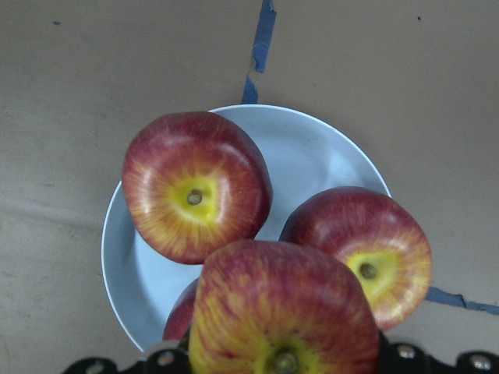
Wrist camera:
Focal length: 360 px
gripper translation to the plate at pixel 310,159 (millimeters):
25 right, then 68 up, then 78 forward
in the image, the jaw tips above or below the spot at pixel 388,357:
above
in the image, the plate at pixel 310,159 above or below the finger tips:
above
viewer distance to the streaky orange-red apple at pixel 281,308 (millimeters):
107
